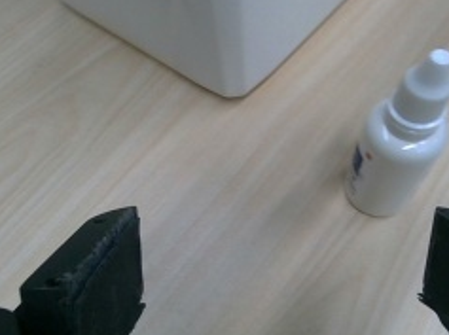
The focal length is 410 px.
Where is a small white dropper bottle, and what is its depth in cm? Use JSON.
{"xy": [398, 148], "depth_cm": 14.8}
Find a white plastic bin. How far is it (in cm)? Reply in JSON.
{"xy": [226, 35], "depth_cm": 17.8}
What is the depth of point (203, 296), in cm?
18.1
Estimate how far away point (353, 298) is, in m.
0.178
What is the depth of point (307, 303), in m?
0.178
